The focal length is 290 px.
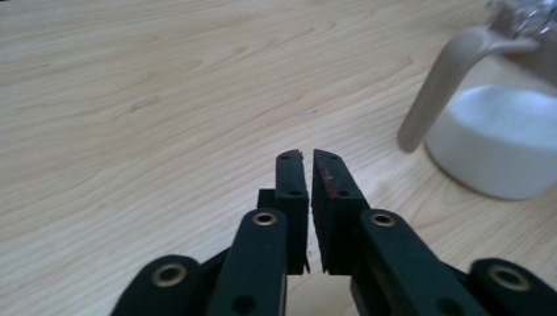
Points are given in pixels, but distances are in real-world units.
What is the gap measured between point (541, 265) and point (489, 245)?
0.024 m

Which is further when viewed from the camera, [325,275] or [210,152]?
[210,152]

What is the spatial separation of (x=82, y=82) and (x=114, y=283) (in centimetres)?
18.2

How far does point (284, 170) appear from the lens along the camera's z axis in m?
0.093

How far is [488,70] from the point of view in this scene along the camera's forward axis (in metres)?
0.143

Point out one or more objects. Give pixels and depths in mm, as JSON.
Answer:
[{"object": "handle", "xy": [447, 79], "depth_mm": 132}, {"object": "jar", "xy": [506, 144], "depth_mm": 150}]

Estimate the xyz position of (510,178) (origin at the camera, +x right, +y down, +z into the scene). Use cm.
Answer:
(13.2, 1.1, 16.1)

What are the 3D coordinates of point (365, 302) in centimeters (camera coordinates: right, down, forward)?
(2.0, 3.3, 6.6)

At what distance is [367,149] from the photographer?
0.644ft

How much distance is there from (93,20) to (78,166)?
222 mm

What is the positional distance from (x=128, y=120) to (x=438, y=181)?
217 millimetres

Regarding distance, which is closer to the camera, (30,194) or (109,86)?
(30,194)

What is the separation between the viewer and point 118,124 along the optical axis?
0.671 ft

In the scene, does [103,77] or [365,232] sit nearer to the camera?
[365,232]

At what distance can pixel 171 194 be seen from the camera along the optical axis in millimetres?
167

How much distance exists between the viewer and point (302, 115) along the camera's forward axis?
21.8 centimetres

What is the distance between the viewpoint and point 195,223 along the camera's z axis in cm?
15.5

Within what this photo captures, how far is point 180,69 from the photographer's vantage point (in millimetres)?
254
